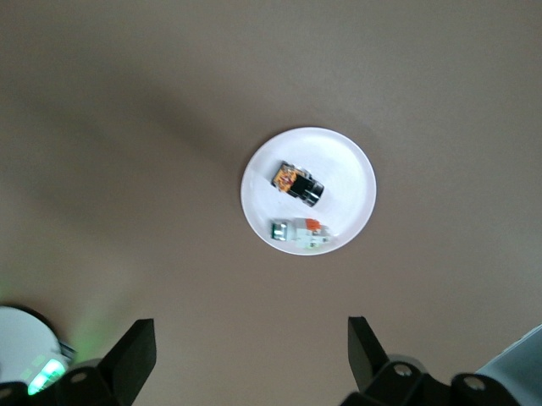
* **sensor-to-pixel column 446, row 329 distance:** 54.7 cm.
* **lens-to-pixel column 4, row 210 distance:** 47.7 cm.
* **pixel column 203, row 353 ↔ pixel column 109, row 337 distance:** 16.3 cm.
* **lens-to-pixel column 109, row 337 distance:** 55.9 cm.
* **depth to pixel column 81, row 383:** 10.0 cm.
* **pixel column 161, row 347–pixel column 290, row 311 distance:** 23.6 cm.
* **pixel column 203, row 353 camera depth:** 56.9 cm.
